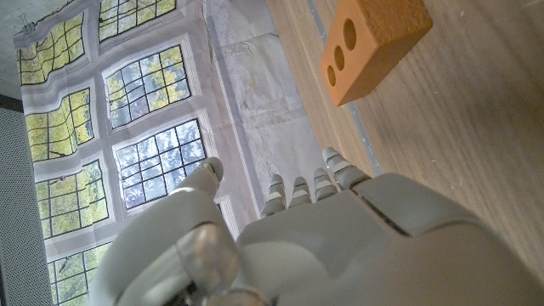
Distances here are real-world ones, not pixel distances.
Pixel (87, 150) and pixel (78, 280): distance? Around 13.7 inches
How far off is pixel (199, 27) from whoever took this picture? Around 22.7 inches
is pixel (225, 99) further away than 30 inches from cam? No
